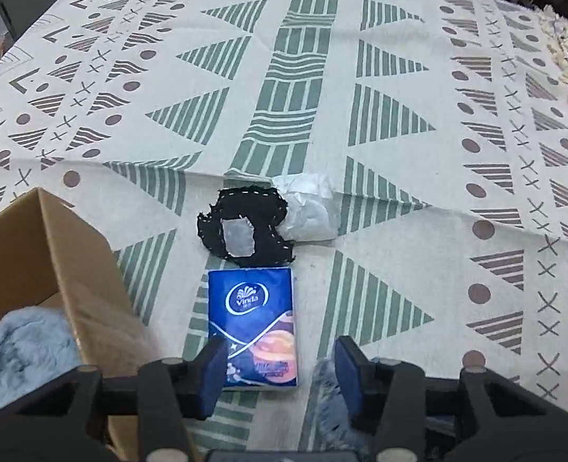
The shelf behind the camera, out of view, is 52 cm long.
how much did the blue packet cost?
Can't tell from the photo.
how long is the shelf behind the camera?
The shelf is 52 cm long.
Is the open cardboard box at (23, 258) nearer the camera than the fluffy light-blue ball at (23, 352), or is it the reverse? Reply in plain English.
The fluffy light-blue ball, it seems.
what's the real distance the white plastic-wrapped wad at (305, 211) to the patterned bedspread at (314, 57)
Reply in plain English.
19.1 centimetres or so.
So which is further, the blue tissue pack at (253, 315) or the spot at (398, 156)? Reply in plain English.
The spot at (398, 156).
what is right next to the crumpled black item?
A crumpled white item is right next to it, on its right.
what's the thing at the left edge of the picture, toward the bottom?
It's an open cardboard box.
